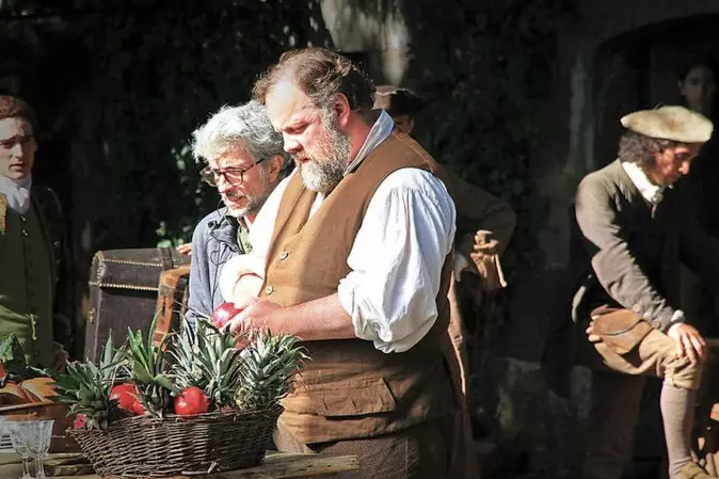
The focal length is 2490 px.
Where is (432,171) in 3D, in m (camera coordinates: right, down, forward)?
(0.18, -0.17, 6.08)

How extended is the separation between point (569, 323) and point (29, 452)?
16.4ft

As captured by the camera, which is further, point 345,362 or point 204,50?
point 204,50

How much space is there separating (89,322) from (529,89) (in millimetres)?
2870

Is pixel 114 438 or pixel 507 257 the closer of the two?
pixel 114 438

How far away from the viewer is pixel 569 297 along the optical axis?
10.0 meters

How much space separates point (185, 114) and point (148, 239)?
686 millimetres

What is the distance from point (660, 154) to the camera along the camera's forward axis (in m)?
9.62

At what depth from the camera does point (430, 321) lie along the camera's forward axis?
590 centimetres

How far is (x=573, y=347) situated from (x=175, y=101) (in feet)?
11.7

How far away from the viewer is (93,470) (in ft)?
17.9

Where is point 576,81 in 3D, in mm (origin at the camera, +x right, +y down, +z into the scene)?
(1003, -730, 11524)

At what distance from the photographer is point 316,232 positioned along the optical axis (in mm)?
6051

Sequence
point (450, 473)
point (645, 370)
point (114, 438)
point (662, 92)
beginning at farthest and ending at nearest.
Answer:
point (662, 92), point (645, 370), point (450, 473), point (114, 438)

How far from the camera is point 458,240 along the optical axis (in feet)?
33.7

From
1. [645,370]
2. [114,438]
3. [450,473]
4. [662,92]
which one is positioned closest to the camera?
[114,438]

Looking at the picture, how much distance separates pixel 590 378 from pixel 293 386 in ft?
19.4

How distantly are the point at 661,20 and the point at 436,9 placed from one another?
1462 millimetres

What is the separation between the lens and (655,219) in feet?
31.8

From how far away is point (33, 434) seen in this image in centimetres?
526

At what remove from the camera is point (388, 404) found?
593 cm

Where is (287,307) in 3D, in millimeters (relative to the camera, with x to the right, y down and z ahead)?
(-170, 161, 5887)

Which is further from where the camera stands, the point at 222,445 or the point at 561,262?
the point at 561,262
